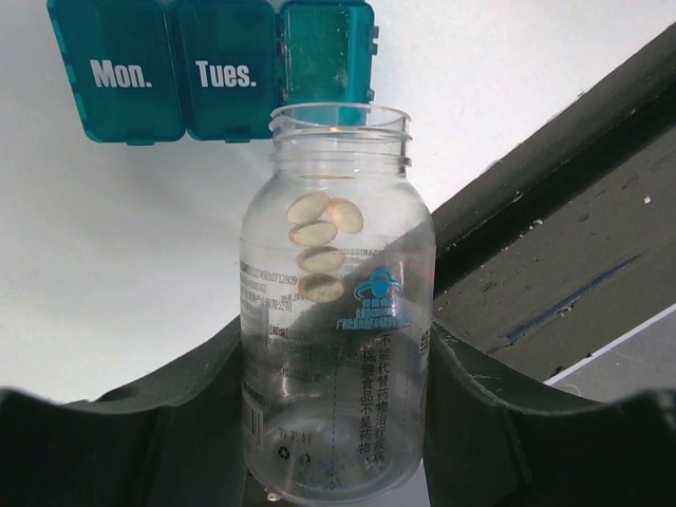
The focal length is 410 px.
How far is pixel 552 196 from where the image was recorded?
19.7 centimetres

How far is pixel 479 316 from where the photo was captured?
0.23m

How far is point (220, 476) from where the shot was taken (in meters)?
0.09

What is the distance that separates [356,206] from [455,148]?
0.10m

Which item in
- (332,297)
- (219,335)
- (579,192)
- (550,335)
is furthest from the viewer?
(550,335)

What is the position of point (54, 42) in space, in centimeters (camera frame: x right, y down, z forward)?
(-8.8, -6.6, 12.6)

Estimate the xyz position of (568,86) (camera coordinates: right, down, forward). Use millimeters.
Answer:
(91, -68, 163)

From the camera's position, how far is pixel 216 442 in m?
0.09

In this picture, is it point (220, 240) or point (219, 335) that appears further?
point (220, 240)

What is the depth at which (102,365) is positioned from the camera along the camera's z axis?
0.661 feet

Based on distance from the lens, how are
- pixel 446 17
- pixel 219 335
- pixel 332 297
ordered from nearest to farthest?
1. pixel 332 297
2. pixel 219 335
3. pixel 446 17

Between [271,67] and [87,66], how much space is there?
0.05 metres

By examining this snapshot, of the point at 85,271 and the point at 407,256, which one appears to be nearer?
the point at 407,256

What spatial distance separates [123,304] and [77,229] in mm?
40

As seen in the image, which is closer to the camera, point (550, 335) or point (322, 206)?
point (322, 206)

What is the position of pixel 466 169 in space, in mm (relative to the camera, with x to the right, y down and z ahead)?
(53, -37, 176)

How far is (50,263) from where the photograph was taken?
166 millimetres

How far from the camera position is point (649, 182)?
0.20 metres

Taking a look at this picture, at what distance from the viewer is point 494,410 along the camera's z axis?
6.4 centimetres

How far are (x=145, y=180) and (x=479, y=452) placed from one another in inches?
5.63

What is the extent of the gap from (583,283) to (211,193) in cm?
19.9

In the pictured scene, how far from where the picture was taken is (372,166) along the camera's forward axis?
3.68 inches

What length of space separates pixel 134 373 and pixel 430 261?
175 mm
